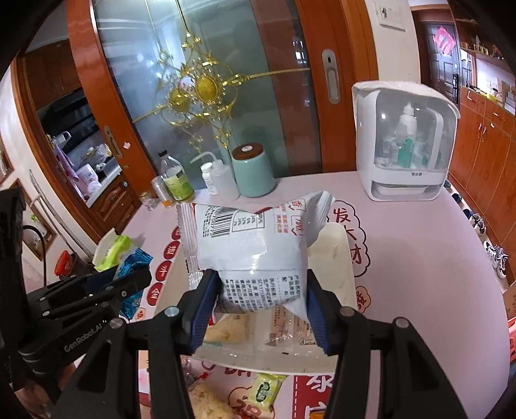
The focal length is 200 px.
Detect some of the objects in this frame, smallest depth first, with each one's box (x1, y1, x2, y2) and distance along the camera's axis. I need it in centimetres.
white squeeze bottle: [396, 102, 417, 168], 31.8 cm
white tray: [156, 223, 357, 374], 36.9 cm
teal canister: [232, 142, 275, 198], 52.3 cm
white squeeze bottle: [191, 151, 240, 201], 52.7 cm
plastic bottle green label: [164, 171, 194, 201], 57.9 cm

